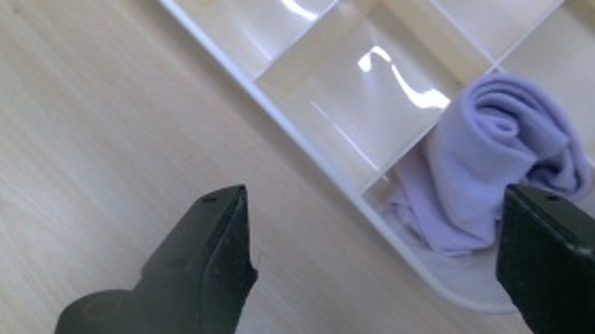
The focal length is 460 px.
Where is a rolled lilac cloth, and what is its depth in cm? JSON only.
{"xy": [505, 163], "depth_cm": 14.8}
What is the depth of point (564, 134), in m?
0.15
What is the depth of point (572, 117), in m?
0.20
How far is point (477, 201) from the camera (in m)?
0.16
